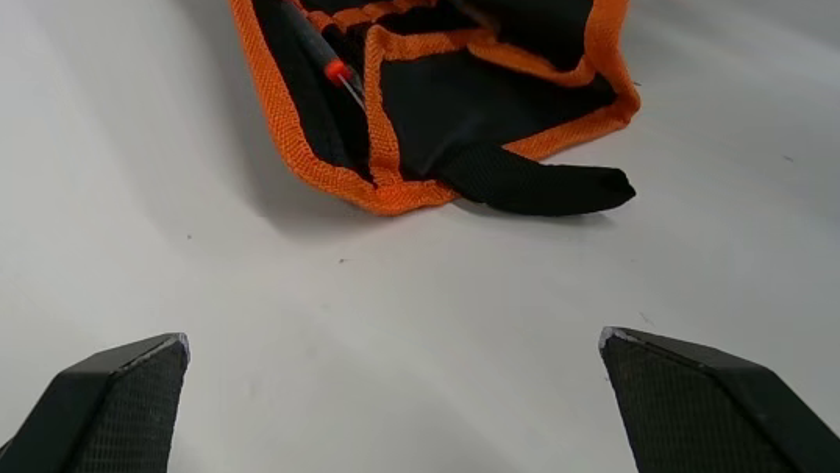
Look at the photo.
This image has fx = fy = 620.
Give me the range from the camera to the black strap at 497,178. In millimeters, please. 192mm
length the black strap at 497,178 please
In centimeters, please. 5.9cm
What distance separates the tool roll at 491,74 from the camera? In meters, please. 0.223m
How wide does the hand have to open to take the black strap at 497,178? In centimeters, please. 1.6cm
